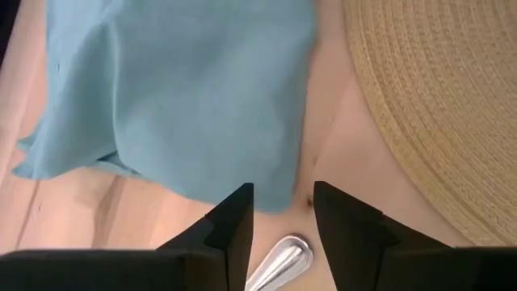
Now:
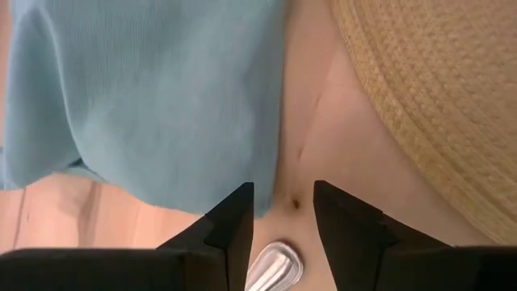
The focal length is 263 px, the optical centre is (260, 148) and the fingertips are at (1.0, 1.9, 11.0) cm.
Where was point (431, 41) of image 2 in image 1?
[424, 81]
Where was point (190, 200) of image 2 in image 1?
[217, 195]
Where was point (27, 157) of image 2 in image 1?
[66, 150]
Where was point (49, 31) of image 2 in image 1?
[112, 43]
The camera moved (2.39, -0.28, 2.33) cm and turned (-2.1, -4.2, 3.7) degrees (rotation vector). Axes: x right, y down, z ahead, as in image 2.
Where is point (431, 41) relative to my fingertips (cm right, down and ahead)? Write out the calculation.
In image 1: (424, 81)
Lens distortion: small
With the camera's turn undone = (424, 81) rotated by (2.1, 4.2, -3.7) degrees = (449, 55)
Parallax in x = 449 - 431 = 18 px
Pixels from centre = 449 - 260 = 189 px
Depth = (focal length × move right - pixels from centre × move ahead) / parallax = (263 × 2.39 - 189 × 2.33) / 18 = (628.57 - 440.37) / 18 = 188.2 / 18 = 10.5 cm
Right of the camera = (x - centre x) × depth / focal length = (431 - 260) × 10.5 / 263 = 6.8 cm
Down from the camera = (y - centre y) × depth / focal length = (41 - 148) × 10.5 / 263 = -4.3 cm
Offset = (right, down, depth) - fingertips = (6.8, -4.3, 10.5) - (1.0, 1.9, 11.0) = (5.8, -6.2, -0.5) cm
Is that point where the fingertips would close? no
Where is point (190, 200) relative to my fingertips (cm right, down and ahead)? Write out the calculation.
In image 1: (217, 195)
Lens distortion: small
With the camera's turn undone = (217, 195) rotated by (2.1, 4.2, -3.7) degrees = (240, 187)
Parallax in x = 240 - 190 = 50 px
Pixels from centre = 240 - 260 = -20 px
Depth = (focal length × move right - pixels from centre × move ahead) / parallax = (263 × 2.39 - (-20) × 2.33) / 50 = (628.57 - (-46.6)) / 50 = 675.17 / 50 = 13.5 cm
Right of the camera = (x - centre x) × depth / focal length = (190 - 260) × 13.5 / 263 = -3.6 cm
Down from the camera = (y - centre y) × depth / focal length = (200 - 148) × 13.5 / 263 = 2.7 cm
Offset = (right, down, depth) - fingertips = (-3.6, 2.7, 13.5) - (1.0, 1.9, 11.0) = (-4.6, 0.8, 2.5) cm
Is that point where the fingertips would close? no
